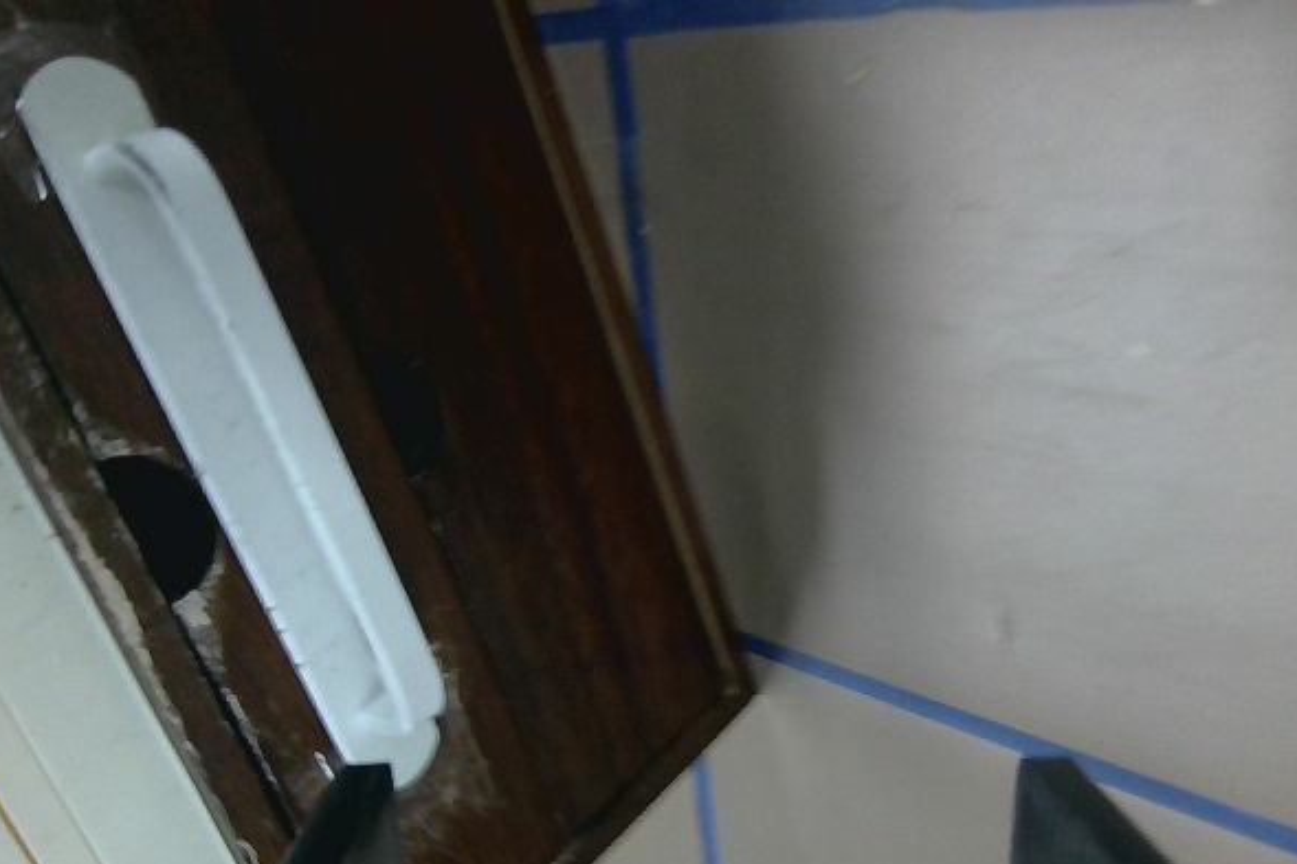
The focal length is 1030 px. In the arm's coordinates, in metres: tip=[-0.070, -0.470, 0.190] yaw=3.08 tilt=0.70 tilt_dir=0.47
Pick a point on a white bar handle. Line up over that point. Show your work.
White bar handle: at (143, 198)
Going straight down, the gripper lands at: (1069, 386)
Error right in the image ≈ -0.164 m
Error up in the image ≈ 0.062 m
Image right, in the arm's axes = (cos(yaw), sin(yaw)) = (cos(3.08), sin(3.08)) = (-0.998, 0.062)
Image up, in the arm's axes = (-sin(yaw), cos(yaw)) = (-0.062, -0.998)
Move = error right × image right + error up × image up = -0.164 × (-0.998, 0.062) + 0.062 × (-0.062, -0.998) = (0.160, -0.072) m
Target = tip + move = (-0.070, -0.470) + (0.160, -0.072) = (0.090, -0.542) m
Length of the move = √(0.160² + (-0.072)²) = 0.175 m
Lined up before moving (within 0.02 m)? 0.175 ≥ 0.02, so no
